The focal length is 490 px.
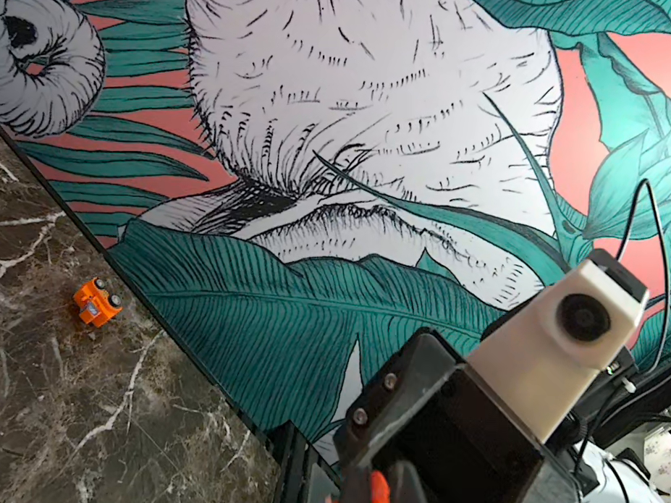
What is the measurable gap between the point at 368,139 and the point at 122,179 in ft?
1.096

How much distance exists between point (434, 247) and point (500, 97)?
0.210 metres

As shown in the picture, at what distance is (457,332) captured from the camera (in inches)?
28.17

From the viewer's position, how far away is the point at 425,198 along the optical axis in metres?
0.660

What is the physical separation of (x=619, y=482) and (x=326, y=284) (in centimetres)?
41.8

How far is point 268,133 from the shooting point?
651mm

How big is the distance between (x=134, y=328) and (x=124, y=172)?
204 millimetres

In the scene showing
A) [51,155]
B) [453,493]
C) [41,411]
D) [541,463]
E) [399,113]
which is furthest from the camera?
[51,155]

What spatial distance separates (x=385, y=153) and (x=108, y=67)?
1.216 ft

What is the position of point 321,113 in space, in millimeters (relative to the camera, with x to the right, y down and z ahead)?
(-17, -172, 639)

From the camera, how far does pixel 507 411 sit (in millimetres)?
220

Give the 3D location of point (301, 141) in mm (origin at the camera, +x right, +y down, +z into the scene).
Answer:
(-43, -140, 651)

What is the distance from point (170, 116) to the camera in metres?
0.653

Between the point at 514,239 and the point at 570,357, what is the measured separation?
0.486 m

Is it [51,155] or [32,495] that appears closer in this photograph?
[32,495]

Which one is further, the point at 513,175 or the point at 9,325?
the point at 513,175

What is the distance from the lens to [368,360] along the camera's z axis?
73.6 cm

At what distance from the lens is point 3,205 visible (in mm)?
532

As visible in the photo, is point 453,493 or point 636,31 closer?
point 453,493

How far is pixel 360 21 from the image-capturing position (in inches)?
23.73

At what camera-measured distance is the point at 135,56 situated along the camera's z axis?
635mm

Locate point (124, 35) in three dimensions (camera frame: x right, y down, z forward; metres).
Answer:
(-0.265, -0.259, 0.629)

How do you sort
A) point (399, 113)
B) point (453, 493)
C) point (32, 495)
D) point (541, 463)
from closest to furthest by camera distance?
point (541, 463)
point (453, 493)
point (32, 495)
point (399, 113)
